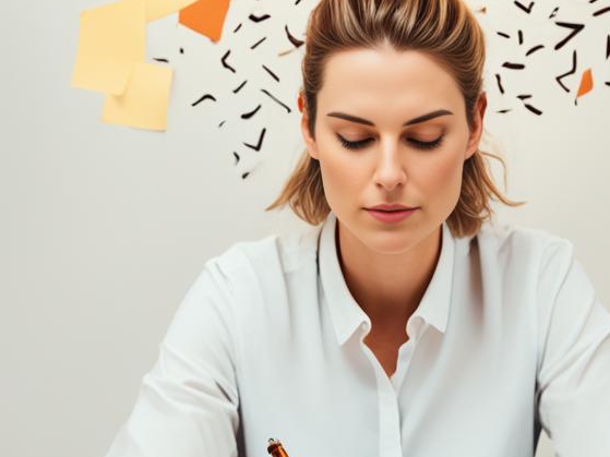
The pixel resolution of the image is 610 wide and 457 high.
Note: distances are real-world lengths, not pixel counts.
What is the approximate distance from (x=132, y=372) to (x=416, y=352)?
61 cm

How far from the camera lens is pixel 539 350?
137cm

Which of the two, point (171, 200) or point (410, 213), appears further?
point (171, 200)

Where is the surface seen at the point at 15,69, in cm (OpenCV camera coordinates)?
(-42, -23, 183)

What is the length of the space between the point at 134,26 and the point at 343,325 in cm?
67

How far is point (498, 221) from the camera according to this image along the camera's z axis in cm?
176

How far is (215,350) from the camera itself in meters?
1.34

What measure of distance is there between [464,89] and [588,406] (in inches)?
15.0

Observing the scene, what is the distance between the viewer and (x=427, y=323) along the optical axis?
1.37m

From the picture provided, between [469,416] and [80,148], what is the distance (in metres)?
0.78

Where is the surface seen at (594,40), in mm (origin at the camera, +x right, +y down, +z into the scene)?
(431, -282, 1759)

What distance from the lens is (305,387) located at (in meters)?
1.36

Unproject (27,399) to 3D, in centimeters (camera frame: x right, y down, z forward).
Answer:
(-41, 26, 183)

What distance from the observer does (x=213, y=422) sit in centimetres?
131

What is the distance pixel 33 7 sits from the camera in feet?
5.99

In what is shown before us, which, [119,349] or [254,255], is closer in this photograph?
[254,255]

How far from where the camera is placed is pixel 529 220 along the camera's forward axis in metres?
1.78

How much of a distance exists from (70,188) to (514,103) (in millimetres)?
672

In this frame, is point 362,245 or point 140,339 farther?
point 140,339

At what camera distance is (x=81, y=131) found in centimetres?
183

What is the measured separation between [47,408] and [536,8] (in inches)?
37.1
